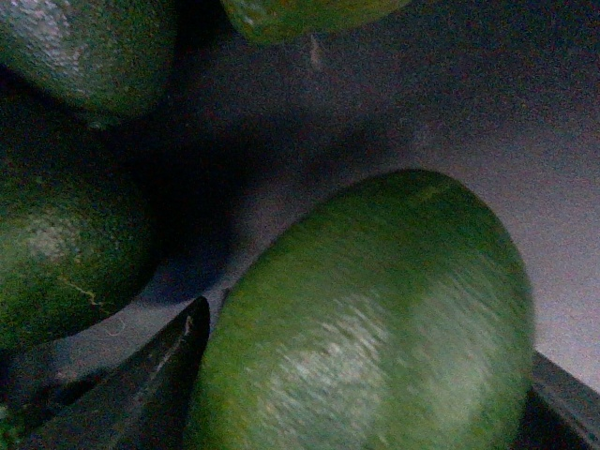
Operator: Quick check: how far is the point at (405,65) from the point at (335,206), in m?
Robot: Roughly 0.057 metres.
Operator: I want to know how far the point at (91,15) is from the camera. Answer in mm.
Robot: Roughly 68 millimetres.
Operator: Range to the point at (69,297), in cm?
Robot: Roughly 7.5 centimetres.
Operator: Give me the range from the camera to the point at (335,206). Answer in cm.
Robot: Roughly 6.8 centimetres.
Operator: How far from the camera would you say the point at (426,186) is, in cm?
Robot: Roughly 6.7 centimetres.
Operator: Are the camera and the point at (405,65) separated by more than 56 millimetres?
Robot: Yes.
